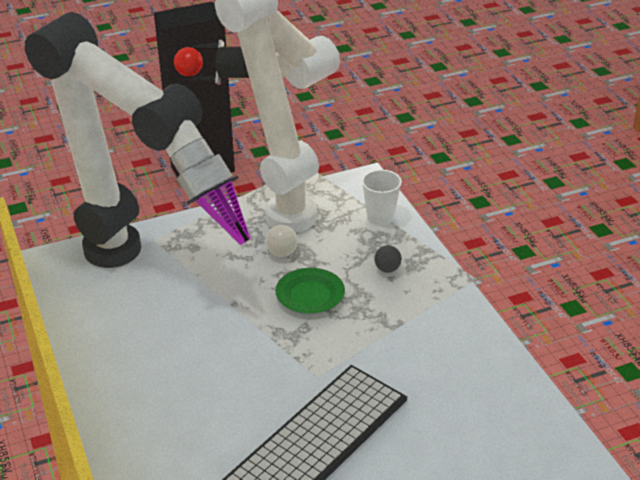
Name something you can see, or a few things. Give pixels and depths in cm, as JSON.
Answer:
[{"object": "keyboard", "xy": [323, 430], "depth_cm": 194.0}, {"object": "plate", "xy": [310, 290], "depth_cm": 224.5}]

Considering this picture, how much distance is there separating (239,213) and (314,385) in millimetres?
354

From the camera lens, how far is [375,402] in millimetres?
1986

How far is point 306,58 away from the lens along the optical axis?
7.582 feet

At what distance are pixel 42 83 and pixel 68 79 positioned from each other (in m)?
2.460

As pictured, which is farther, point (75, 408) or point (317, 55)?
point (317, 55)

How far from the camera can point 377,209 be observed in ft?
7.820

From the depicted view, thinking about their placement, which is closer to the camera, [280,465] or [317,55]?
[280,465]

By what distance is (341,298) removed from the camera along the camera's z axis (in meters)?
2.208

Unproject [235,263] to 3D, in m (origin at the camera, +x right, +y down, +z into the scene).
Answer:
(-0.176, 0.049, 2.321)

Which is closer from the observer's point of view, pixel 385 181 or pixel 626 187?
pixel 385 181

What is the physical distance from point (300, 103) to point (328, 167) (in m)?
0.447

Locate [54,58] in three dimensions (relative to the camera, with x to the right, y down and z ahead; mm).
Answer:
(-486, -332, 2032)

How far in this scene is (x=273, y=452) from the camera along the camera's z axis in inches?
74.76

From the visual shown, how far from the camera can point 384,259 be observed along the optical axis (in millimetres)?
2256

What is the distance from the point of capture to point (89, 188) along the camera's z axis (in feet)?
7.287

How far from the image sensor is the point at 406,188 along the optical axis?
385.4 cm

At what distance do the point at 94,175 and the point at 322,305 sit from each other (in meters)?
0.520
